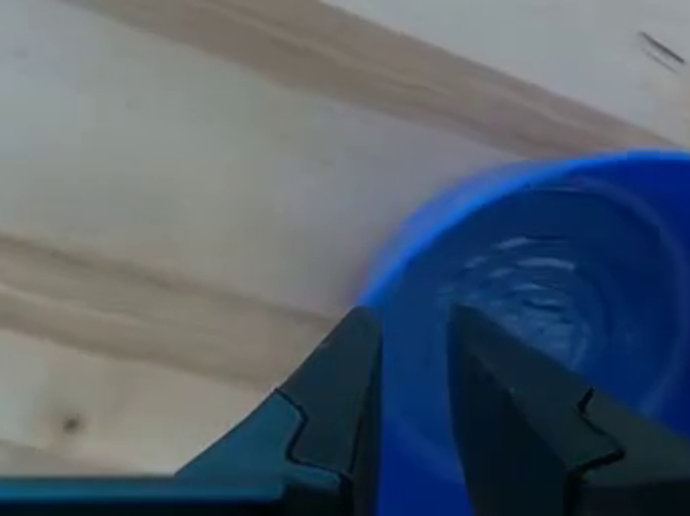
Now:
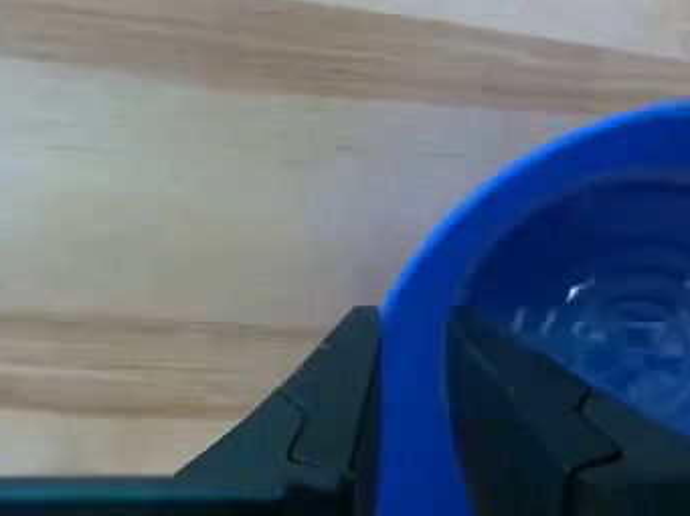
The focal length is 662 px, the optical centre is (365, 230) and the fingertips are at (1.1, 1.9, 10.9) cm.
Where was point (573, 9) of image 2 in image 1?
[602, 81]
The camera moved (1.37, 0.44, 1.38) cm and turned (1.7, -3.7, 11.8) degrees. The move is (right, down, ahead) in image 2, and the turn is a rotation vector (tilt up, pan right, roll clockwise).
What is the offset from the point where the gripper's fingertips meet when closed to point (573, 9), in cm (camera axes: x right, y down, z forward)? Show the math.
In image 1: (602, 81)
Lens distortion: small
Corrected for the turn = (602, 81) rotated by (-1.7, 3.7, -11.8) degrees = (615, 48)
Disparity in x = 615 - 573 = 42 px
Pixels from centre = 615 - 365 = 250 px
Depth = (focal length * move right - pixels from centre * move ahead) / disparity = (662 * 1.37 - 250 * 1.38) / 42 = (906.94 - 345) / 42 = 561.94 / 42 = 13.4 cm
Right of the camera = (x - centre x) * depth / focal length = (573 - 365) * 13.4 / 662 = 4.2 cm
Down from the camera = (y - centre y) * depth / focal length = (9 - 230) * 13.4 / 662 = -4.5 cm
Offset = (right, down, depth) - fingertips = (4.2, -4.5, 13.4) - (1.1, 1.9, 10.9) = (3.1, -6.4, 2.5) cm
Between the fingers? no
